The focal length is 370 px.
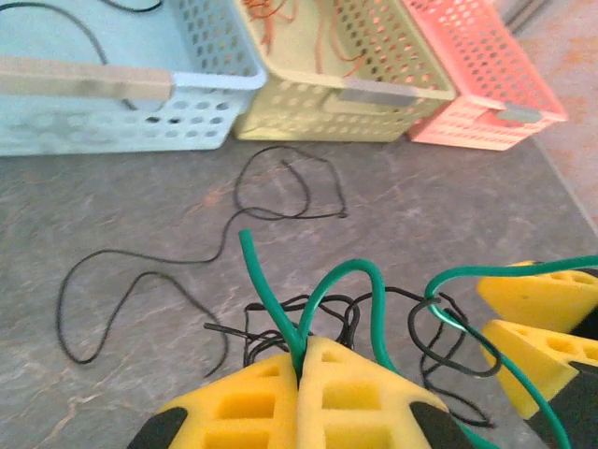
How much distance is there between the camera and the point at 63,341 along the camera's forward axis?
19.5 centimetres

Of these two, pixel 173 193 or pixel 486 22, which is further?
pixel 486 22

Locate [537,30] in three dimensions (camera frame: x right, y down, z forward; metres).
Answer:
(0.450, -0.360, 0.673)

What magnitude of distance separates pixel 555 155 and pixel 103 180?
0.74 metres

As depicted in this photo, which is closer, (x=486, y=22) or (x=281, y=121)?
(x=281, y=121)

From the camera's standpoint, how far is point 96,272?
0.22m

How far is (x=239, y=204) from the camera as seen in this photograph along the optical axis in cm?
28.5

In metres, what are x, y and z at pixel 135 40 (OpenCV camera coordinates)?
(-0.137, -0.158, 0.312)

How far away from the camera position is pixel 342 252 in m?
0.31

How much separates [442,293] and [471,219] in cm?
12.7

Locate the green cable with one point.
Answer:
(376,297)

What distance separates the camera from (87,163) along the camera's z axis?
247mm

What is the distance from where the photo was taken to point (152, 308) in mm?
223

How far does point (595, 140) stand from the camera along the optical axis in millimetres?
611

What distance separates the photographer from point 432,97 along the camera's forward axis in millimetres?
323

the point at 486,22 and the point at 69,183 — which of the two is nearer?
the point at 69,183

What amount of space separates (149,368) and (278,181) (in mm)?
173

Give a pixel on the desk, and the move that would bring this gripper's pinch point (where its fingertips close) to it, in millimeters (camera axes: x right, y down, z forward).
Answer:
(140, 215), offset (-105, -41, 153)

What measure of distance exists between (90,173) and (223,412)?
0.23 meters
